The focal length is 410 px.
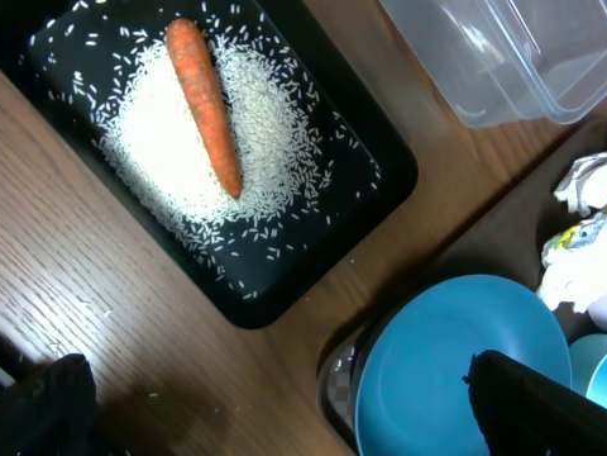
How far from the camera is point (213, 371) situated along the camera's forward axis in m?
0.319

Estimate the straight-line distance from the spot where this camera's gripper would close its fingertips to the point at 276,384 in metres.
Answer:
0.258

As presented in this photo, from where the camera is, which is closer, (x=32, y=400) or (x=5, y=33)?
(x=32, y=400)

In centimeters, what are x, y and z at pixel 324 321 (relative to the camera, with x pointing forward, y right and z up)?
(34.4, 1.7, -7.8)

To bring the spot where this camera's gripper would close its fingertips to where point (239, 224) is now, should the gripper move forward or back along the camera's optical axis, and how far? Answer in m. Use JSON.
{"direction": "forward", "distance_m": 0.222}

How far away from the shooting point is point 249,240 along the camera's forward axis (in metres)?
0.320

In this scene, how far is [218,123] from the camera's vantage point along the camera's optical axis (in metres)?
0.291

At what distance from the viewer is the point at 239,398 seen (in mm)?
327

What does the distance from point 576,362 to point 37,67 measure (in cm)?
51.6

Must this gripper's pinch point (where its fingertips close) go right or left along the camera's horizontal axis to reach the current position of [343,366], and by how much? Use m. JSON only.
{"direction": "right", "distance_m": 0.040}

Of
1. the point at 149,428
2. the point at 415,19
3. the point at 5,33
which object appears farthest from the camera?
the point at 415,19

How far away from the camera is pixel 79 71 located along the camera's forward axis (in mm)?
277

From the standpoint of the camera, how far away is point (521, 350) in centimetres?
38.6

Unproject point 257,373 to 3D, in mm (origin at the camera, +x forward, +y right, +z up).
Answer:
(330, -38, -117)

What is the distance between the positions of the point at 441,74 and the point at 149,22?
9.34 inches

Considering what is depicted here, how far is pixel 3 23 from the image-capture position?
24.9cm

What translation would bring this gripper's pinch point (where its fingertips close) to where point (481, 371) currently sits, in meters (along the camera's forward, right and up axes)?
(0.000, 0.047, 0.002)

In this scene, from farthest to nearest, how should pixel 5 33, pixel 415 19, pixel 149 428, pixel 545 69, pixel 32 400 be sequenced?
pixel 545 69 > pixel 415 19 > pixel 149 428 > pixel 5 33 > pixel 32 400

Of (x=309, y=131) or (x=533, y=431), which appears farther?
(x=309, y=131)

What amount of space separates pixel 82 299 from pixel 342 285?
0.660 feet

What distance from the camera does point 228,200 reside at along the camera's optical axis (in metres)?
0.312

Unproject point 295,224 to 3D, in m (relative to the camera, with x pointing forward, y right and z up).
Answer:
(0.330, -0.007, 0.002)

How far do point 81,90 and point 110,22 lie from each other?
5.3cm

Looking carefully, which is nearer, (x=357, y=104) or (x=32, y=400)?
(x=32, y=400)

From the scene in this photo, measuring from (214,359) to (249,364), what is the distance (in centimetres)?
2.9

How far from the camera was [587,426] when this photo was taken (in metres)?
0.064

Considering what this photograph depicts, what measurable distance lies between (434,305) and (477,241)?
7.4 centimetres
